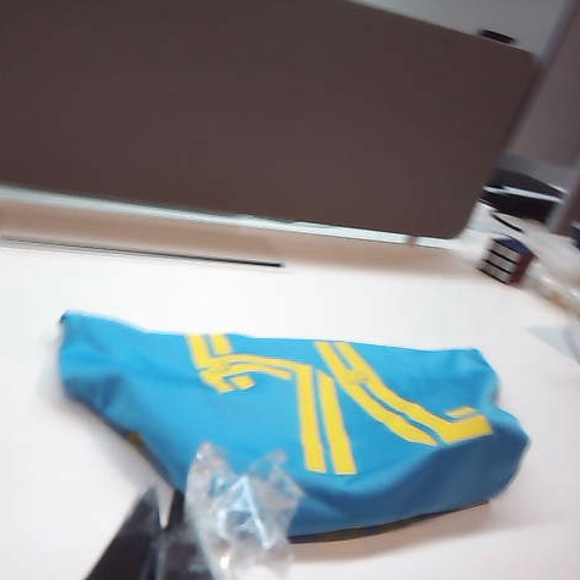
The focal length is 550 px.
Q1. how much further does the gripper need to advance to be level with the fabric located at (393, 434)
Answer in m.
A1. Approximately 0.263 meters.

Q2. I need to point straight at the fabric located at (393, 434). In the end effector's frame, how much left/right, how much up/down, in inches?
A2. It's 5.7 inches to the right and 9.1 inches down in the gripper's frame.

